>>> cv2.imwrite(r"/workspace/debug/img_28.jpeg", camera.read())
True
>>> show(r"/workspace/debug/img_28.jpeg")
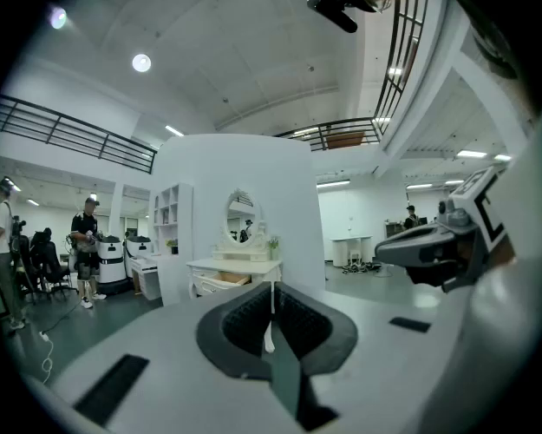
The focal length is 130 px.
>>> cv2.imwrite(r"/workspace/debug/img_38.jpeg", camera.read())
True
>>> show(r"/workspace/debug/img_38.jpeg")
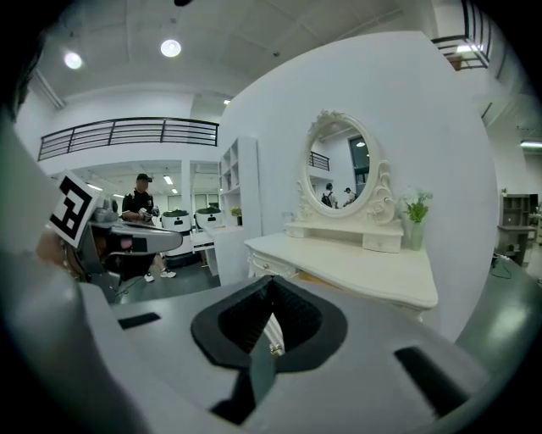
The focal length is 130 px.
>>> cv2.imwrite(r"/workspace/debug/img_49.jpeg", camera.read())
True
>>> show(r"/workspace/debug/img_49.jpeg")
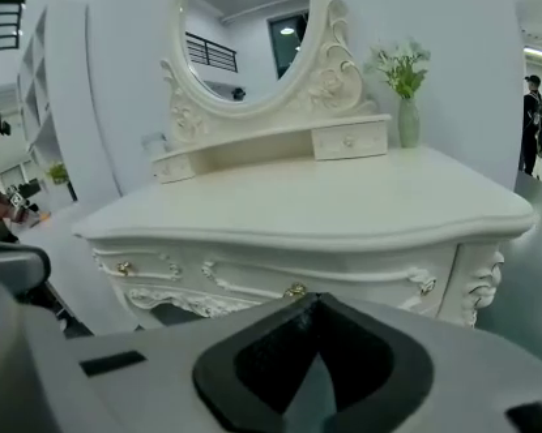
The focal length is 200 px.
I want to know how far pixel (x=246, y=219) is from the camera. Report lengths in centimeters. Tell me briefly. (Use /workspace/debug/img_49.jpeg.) Looks like 25 centimetres.
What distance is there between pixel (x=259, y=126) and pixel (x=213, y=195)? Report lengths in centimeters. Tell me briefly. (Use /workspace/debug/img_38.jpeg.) The distance is about 390 centimetres.
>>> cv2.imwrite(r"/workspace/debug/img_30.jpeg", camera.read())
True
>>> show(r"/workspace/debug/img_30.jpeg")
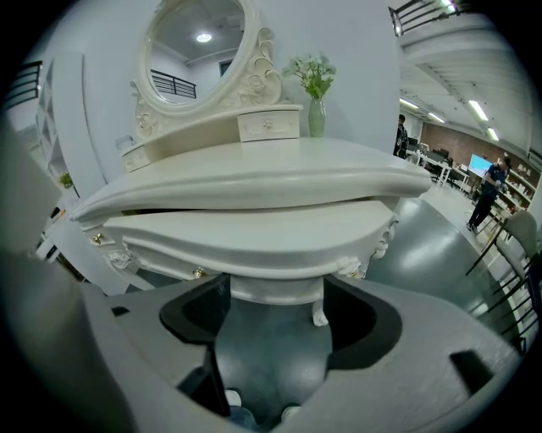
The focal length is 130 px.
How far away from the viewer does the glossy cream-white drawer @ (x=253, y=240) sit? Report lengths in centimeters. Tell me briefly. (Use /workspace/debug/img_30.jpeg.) The camera is 8 centimetres from the glossy cream-white drawer @ (x=253, y=240).
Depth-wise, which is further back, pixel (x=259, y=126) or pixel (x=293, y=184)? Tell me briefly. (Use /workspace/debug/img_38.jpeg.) My answer is pixel (x=259, y=126).
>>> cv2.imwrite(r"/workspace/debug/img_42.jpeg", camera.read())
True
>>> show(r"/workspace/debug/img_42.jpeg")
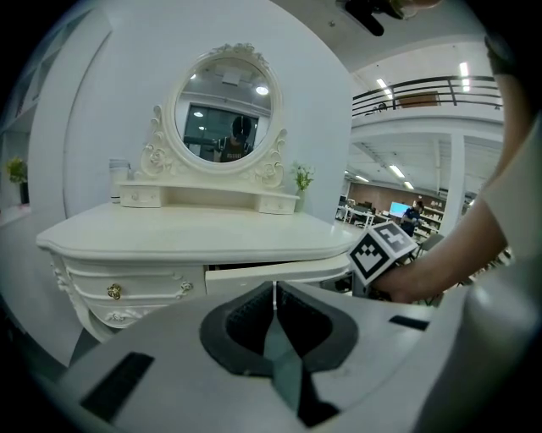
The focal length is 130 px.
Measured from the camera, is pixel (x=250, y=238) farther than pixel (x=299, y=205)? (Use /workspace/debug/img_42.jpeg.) no
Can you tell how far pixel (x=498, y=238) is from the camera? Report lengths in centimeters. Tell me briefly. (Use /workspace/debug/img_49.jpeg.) Somewhere near 12 centimetres.
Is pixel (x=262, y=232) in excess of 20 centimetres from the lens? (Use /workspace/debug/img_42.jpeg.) yes
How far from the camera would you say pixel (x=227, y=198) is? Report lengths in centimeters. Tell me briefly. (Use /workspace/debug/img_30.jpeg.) The depth is 9 centimetres.
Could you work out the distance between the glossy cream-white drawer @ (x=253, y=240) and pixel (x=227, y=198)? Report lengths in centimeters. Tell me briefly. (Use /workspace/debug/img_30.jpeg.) Approximately 4 centimetres.
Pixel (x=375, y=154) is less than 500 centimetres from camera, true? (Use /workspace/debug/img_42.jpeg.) yes
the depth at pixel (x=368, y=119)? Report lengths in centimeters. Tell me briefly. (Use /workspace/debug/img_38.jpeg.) I'd say 52 centimetres.
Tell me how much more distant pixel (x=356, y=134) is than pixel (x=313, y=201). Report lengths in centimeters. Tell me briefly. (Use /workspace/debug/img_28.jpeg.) 131 centimetres more distance.
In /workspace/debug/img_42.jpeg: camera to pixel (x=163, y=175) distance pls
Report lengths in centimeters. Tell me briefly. About 42 centimetres from the camera.
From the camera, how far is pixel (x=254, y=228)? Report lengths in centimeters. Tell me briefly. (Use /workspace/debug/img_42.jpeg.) Looks like 35 centimetres.
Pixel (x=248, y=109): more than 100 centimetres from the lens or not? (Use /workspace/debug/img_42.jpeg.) no
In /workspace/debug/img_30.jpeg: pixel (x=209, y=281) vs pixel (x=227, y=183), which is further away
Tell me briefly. Pixel (x=227, y=183), by depth.
